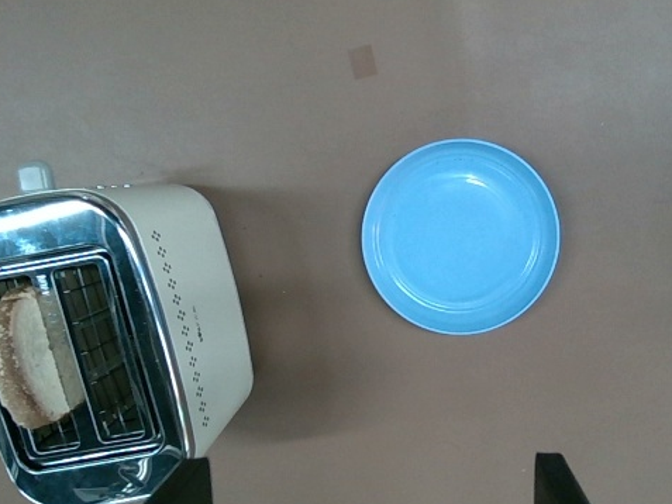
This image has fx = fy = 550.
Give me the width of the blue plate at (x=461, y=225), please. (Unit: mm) 199
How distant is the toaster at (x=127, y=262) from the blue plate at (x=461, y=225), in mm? 311
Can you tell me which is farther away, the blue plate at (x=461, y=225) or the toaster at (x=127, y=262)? blue plate
